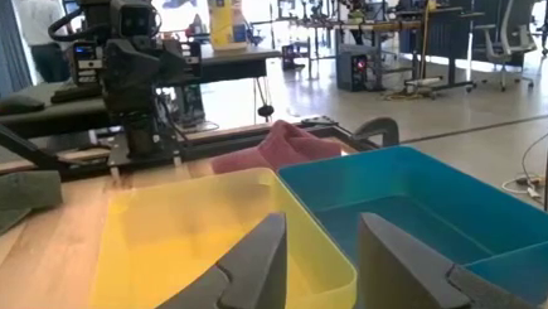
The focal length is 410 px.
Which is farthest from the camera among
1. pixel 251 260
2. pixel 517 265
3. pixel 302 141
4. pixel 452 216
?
pixel 302 141

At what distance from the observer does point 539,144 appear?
3.040m

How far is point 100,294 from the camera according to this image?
0.297 m

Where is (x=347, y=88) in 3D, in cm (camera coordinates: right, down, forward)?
(91.8, -81.8, 509.9)

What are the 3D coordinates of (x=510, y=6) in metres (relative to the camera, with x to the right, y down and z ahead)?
(2.340, -1.455, 3.951)

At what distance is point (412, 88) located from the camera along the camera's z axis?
15.561ft

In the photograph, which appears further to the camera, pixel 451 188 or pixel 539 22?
pixel 539 22

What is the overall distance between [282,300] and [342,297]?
20.5 cm

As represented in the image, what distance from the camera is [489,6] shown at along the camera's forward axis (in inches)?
168.11

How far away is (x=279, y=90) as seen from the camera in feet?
16.498

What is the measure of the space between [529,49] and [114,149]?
4.497 meters

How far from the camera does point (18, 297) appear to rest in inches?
16.15

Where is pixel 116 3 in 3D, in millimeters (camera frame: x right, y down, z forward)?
(-215, -207, 567)

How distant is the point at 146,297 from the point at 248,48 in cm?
91.4

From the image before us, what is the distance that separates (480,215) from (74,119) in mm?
925

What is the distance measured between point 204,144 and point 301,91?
14.111 ft

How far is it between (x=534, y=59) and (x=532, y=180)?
269.6 centimetres

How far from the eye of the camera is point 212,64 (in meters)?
1.074

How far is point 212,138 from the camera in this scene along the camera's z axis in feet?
2.704

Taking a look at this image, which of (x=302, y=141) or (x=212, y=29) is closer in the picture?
(x=302, y=141)

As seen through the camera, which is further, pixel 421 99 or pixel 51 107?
pixel 421 99

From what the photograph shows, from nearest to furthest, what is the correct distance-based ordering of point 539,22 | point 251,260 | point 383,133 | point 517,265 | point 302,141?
point 251,260 → point 517,265 → point 302,141 → point 383,133 → point 539,22

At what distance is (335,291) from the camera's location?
10.76 inches
